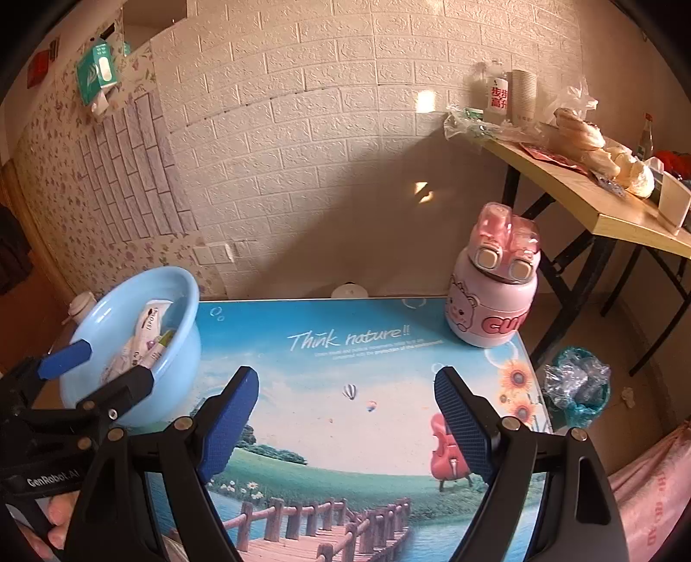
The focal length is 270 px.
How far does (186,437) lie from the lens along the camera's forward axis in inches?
2.48

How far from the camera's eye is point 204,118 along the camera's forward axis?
0.59 meters

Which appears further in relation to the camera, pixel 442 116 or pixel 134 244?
pixel 134 244

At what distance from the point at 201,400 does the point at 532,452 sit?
326mm

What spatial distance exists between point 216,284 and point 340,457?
106.4cm

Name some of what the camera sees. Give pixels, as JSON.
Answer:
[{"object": "folding side table", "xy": [605, 208]}, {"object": "plastic liner", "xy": [579, 385]}]

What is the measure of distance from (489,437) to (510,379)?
0.25 metres

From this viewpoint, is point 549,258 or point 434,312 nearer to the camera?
point 434,312

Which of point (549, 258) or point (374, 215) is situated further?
point (374, 215)

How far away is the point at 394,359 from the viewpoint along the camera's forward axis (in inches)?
11.87

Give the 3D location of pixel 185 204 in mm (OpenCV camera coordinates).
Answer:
(-597, -345, 809)

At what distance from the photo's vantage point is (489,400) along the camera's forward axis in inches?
9.61

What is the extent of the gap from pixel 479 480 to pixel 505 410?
0.09m

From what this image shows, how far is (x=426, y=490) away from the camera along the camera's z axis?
185 mm

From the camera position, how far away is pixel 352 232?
0.87m

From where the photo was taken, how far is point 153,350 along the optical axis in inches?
9.24

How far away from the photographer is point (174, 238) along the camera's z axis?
3.017 ft

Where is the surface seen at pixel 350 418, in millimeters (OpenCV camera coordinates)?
(5, 124, 250)
